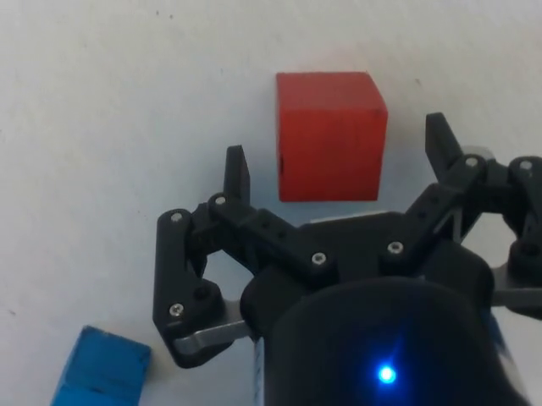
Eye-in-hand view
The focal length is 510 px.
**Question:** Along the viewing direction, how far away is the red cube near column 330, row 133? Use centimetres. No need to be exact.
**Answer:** 23 cm

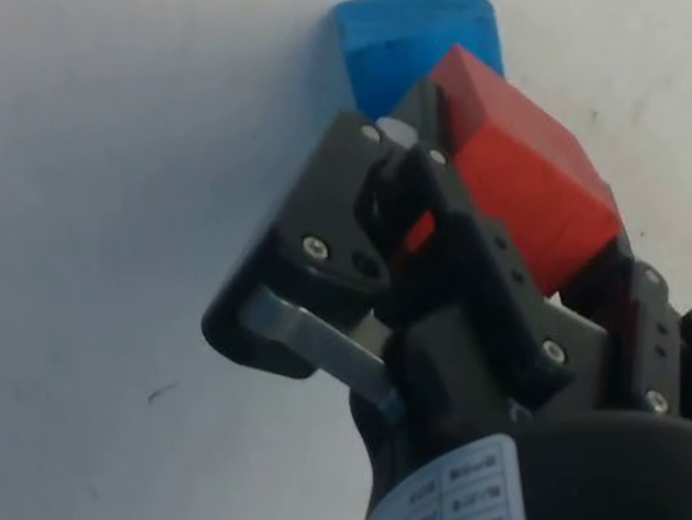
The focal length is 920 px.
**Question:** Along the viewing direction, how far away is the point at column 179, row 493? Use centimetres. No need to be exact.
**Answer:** 46 cm

